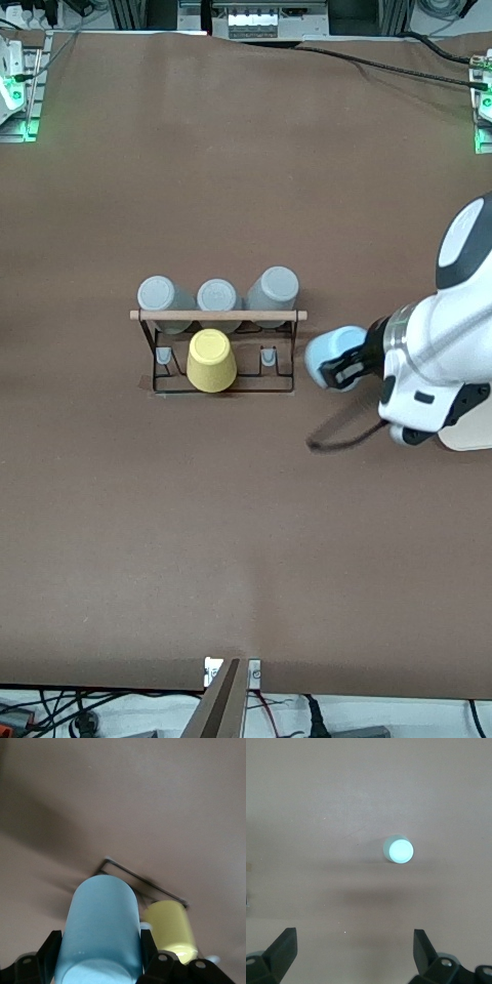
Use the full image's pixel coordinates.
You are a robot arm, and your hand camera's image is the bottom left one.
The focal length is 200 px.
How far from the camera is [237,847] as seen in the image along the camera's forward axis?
0.430 meters

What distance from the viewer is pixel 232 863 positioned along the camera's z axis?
44.8 centimetres

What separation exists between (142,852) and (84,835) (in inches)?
4.62

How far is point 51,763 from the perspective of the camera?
0.961 feet

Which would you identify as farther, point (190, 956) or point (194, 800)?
point (194, 800)

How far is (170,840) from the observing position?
0.392 meters

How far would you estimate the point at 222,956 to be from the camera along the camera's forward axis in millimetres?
626

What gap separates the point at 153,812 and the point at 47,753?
0.633ft

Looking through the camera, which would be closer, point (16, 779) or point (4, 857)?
point (16, 779)

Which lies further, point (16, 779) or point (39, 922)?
point (39, 922)

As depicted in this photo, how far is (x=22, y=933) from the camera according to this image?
439 mm

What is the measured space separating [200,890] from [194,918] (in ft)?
0.298

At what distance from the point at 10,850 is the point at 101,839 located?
163mm

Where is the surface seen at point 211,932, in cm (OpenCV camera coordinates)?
(24.6, 19.8, 55.6)

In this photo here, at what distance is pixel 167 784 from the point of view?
339 mm

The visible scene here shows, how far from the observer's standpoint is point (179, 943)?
0.966 ft

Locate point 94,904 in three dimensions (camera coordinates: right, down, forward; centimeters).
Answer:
(-2.2, 3.4, 15.5)
